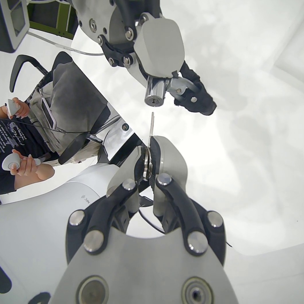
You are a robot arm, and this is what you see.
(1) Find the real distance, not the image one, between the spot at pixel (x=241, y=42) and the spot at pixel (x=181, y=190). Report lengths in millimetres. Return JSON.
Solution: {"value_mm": 379}
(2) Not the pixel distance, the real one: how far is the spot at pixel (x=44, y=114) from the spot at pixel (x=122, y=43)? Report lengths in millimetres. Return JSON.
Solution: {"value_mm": 743}
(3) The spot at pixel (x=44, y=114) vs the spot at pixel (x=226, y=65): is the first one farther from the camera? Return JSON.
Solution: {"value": true}
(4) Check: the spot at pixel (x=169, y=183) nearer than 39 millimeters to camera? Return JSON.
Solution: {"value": false}
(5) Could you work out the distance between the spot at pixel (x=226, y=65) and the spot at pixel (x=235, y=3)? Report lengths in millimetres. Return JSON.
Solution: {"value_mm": 127}
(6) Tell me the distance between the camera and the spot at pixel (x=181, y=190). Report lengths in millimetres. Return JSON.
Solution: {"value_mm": 82}
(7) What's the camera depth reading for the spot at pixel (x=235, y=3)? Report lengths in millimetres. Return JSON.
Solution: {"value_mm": 255}
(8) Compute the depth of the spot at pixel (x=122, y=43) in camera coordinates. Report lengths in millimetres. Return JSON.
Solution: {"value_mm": 129}
